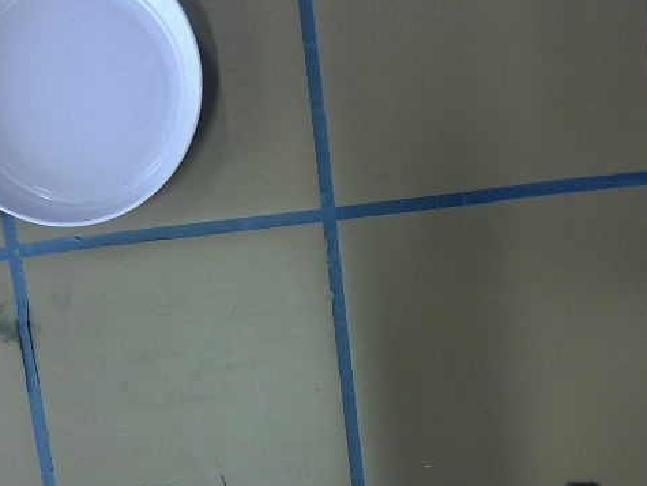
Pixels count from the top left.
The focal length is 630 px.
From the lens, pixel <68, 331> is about 0.474 meters away.
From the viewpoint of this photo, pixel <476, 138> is 0.452 meters away.
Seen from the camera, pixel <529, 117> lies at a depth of 0.450 meters.
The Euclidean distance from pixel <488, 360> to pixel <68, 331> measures 0.315 meters.
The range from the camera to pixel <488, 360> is 0.461 meters.
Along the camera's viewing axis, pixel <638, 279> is 0.453 meters out.
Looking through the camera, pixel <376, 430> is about 0.468 meters away.
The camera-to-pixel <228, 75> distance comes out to 0.458 meters.
